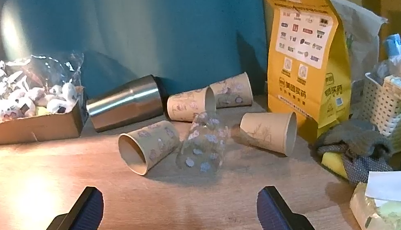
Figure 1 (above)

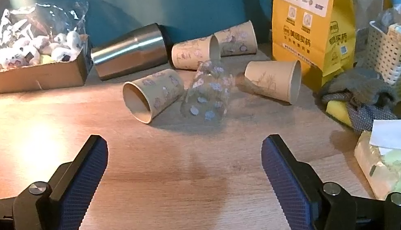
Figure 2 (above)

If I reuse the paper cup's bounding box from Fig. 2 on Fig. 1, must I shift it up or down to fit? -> Down.
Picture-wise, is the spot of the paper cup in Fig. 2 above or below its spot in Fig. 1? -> Above.
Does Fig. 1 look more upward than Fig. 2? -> Yes.
